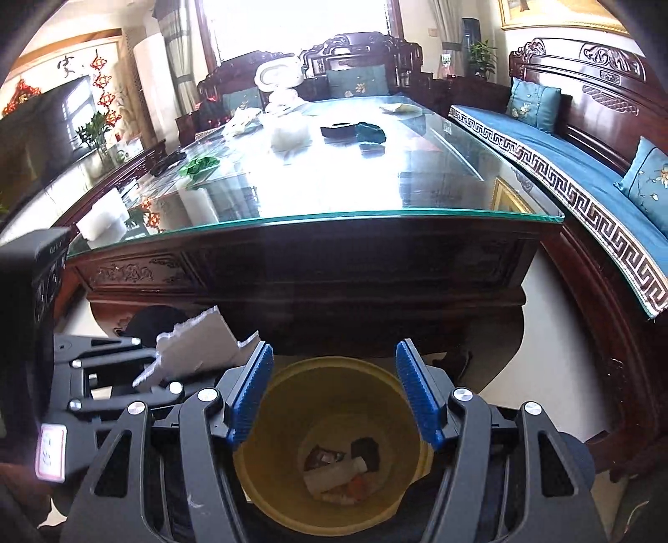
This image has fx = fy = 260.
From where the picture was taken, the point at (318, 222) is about 244 mm away.
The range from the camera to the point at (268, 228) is 255 mm.
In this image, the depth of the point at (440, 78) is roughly 1288 mm.
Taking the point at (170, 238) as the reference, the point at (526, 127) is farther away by 644 mm.
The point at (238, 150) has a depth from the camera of 515 mm.
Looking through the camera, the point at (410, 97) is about 1503 mm away.
